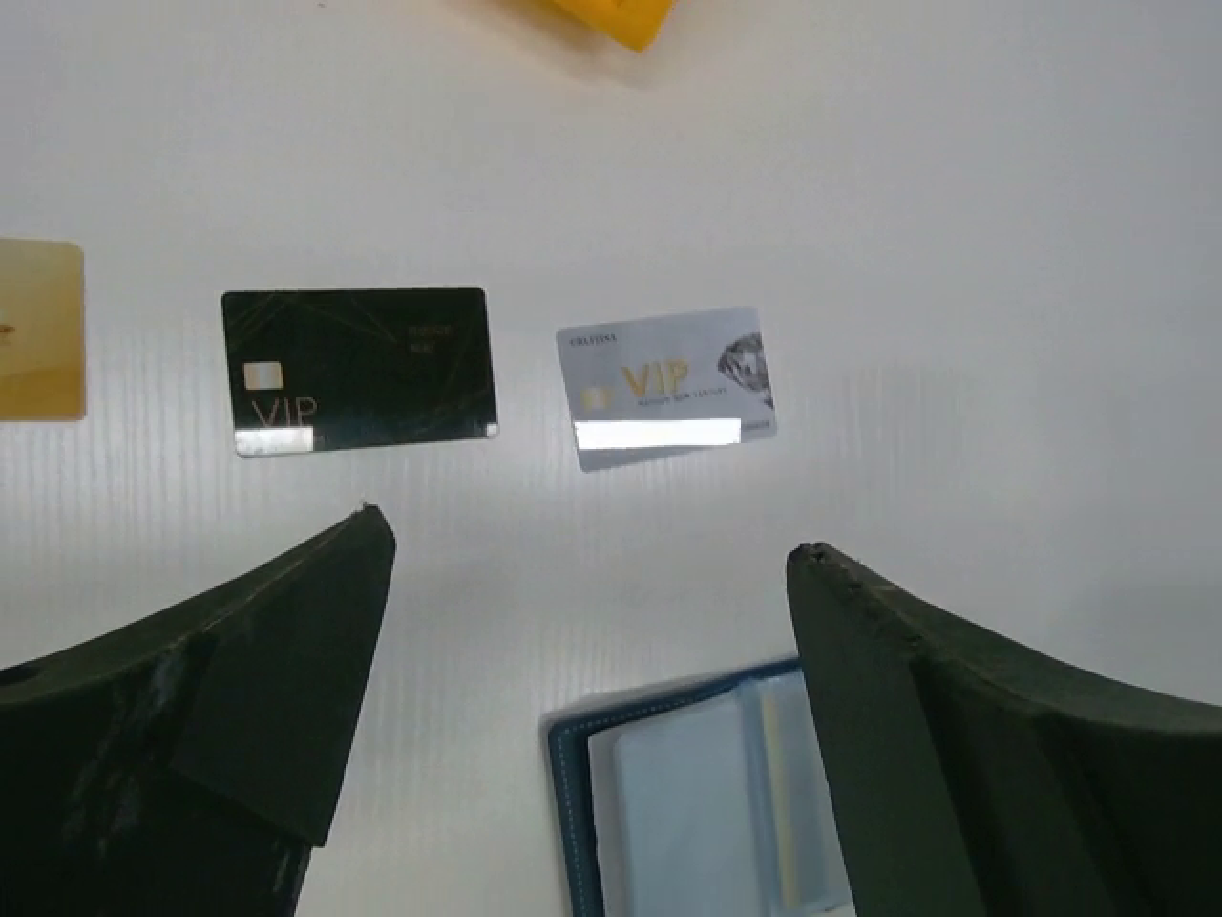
For a two-finger grasp, how wide is the pale grey-white VIP card at pixel (663, 386) in inches?
=> 2.1
How far is the tan-gold card at pixel (41, 272) to the pale grey-white VIP card at pixel (663, 386) in inches?
=> 8.0
Which of the tan-gold card at pixel (41, 272) and the pale grey-white VIP card at pixel (663, 386) is at the front, depth-wise?
=> tan-gold card
